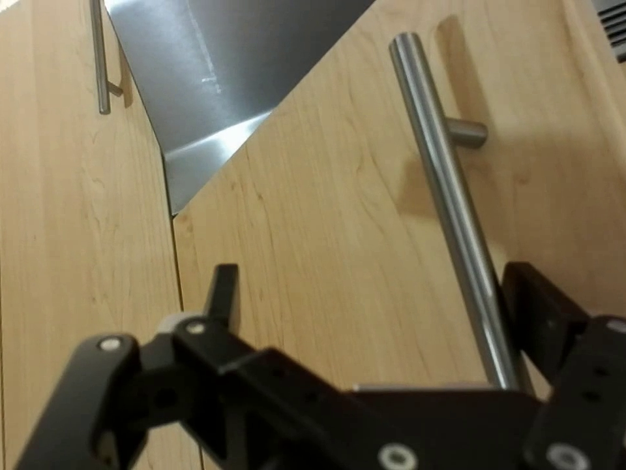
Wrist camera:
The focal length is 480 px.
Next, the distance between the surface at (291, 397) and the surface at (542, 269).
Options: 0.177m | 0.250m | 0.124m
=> 0.124m
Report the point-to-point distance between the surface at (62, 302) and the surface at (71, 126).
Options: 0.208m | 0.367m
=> 0.208m
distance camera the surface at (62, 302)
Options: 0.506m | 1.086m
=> 0.506m
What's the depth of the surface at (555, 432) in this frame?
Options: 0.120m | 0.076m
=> 0.076m
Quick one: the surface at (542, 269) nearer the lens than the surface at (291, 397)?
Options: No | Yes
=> No
